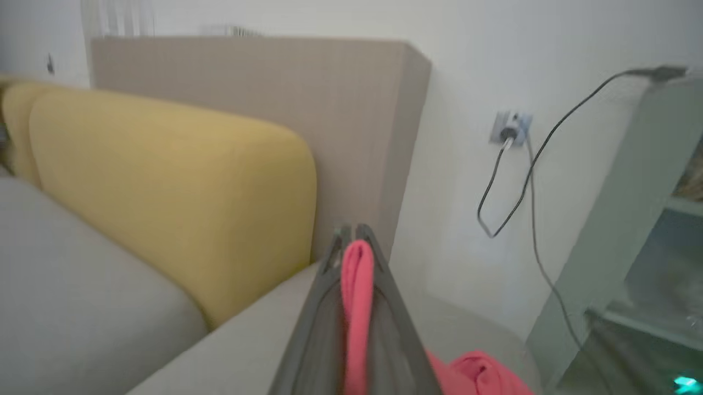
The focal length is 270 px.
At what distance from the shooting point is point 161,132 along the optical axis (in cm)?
57.8

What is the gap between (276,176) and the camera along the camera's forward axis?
22.74 inches

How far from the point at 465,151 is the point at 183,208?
0.76 m

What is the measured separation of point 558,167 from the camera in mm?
719

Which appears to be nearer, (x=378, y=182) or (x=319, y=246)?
(x=378, y=182)

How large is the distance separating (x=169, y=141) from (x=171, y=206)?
0.446 feet

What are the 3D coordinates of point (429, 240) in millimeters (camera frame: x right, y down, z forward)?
(274, 109, 939)

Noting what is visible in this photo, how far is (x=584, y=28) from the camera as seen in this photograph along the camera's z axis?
0.62m

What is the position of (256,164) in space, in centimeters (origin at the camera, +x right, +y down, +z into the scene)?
(-18.9, -8.8, 53.3)

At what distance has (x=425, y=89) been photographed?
2.639 ft

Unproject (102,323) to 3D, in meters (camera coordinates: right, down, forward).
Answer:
(-0.426, 0.197, 0.437)

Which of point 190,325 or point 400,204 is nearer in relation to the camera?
point 190,325

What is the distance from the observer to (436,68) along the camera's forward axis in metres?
0.79

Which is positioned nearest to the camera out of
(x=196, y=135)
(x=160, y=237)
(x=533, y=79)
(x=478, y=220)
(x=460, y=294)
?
(x=196, y=135)

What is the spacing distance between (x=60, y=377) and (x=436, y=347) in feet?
1.91

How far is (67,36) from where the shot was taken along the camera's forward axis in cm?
122.9

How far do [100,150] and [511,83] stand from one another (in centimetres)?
110.3

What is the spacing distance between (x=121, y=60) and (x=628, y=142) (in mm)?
1766

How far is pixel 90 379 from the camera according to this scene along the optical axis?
0.38m

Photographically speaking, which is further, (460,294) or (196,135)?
(460,294)

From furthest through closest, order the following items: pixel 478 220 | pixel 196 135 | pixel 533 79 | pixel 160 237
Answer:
1. pixel 478 220
2. pixel 533 79
3. pixel 160 237
4. pixel 196 135

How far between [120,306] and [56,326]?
0.09m

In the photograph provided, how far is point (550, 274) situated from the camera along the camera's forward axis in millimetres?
796
